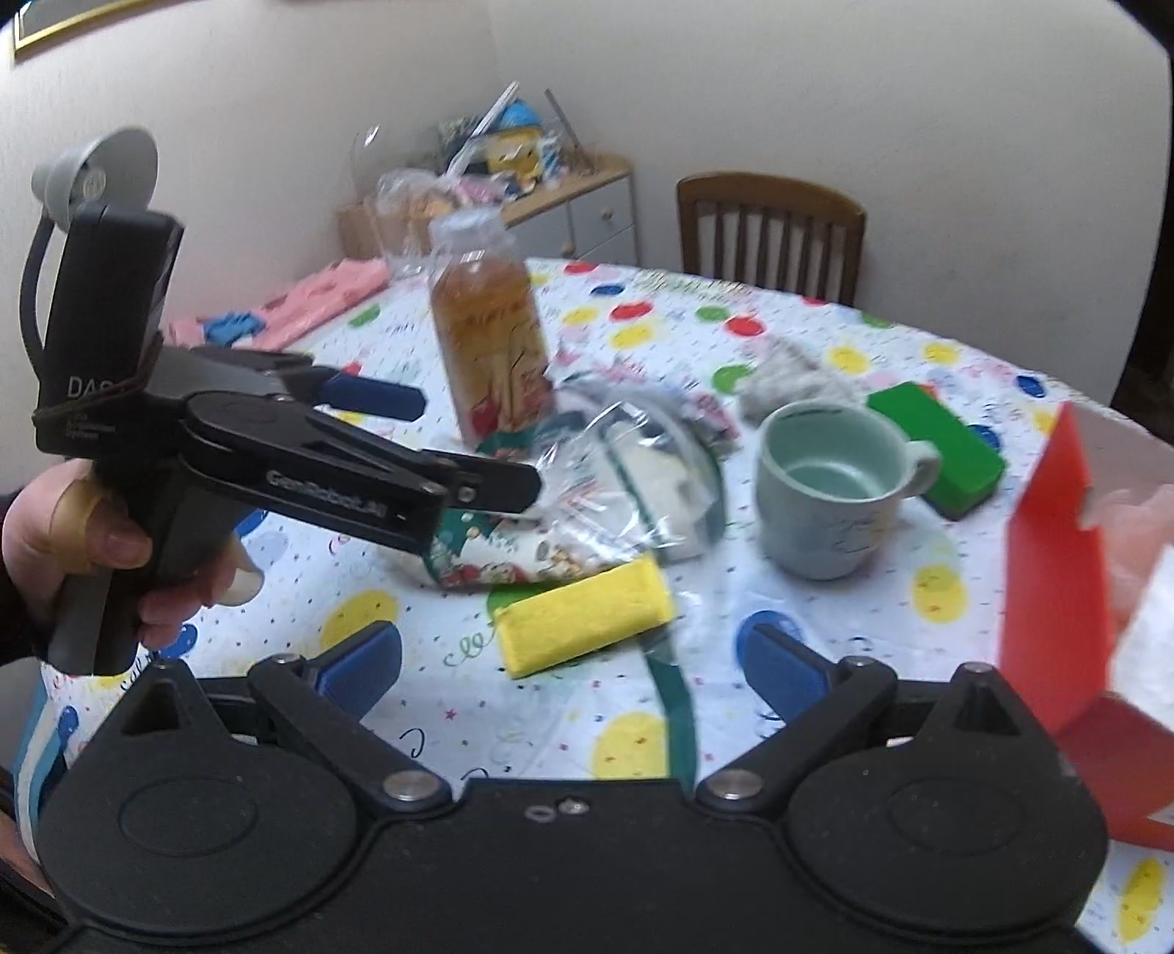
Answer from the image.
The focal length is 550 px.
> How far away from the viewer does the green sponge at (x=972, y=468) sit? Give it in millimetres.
approx. 290 millimetres
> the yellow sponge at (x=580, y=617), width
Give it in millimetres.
approx. 36 millimetres
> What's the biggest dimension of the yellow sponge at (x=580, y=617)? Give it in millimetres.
approx. 89 millimetres
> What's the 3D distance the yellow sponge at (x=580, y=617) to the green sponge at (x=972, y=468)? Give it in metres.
approx. 0.271 metres
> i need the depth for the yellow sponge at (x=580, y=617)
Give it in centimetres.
approx. 26.7 centimetres
